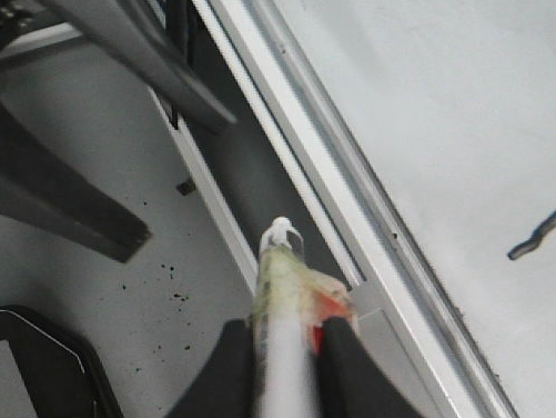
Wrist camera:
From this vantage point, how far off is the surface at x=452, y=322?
Approximately 27.0 centimetres.
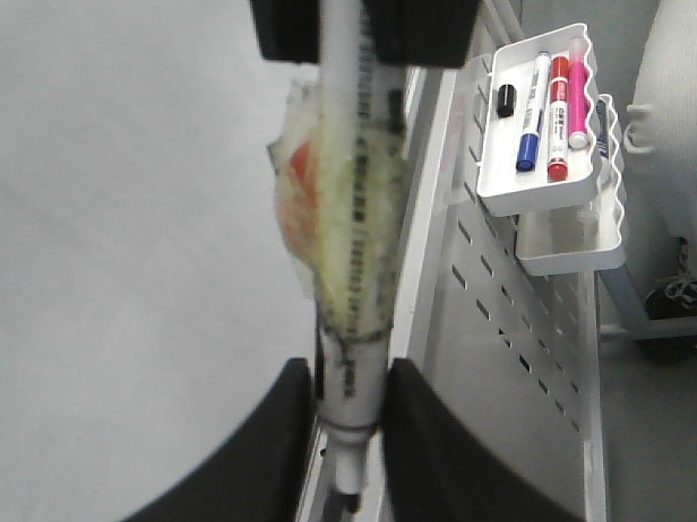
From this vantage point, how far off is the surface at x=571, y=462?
Approximately 52.2 centimetres.
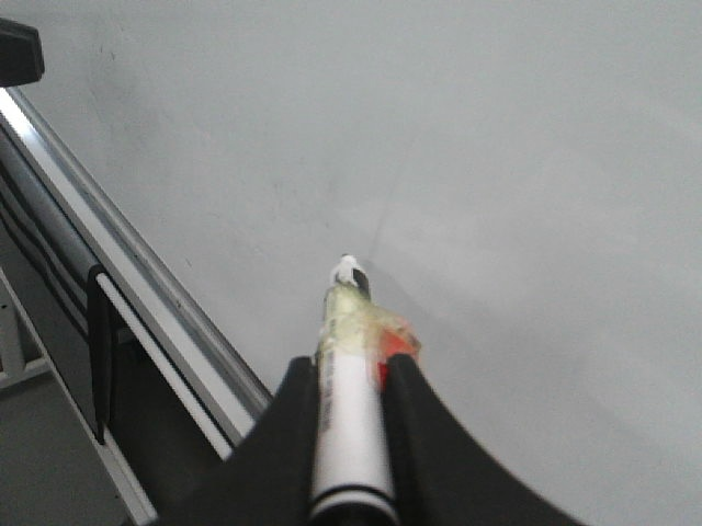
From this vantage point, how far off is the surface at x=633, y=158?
Approximately 14.4 centimetres.
